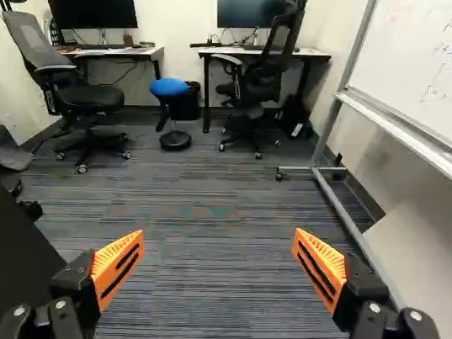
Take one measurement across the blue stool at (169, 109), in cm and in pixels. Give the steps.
Actual span ≈ 60.5 cm
Opposite edges: (167, 78), (173, 150)
Span in pixels = √((173 - 167)² + (150 - 78)²) = 72 px
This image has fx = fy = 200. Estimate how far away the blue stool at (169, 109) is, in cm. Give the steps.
Distance from the camera = focal length × actual span / span in pixels = 200 × 60.5 / 72 = 168.1 cm
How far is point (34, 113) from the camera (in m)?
2.04
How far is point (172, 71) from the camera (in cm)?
238.7
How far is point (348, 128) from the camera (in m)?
1.57
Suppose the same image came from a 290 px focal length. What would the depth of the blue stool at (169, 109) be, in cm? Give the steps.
Distance from the camera = focal length × actual span / span in pixels = 290 × 60.5 / 72 = 243.7 cm
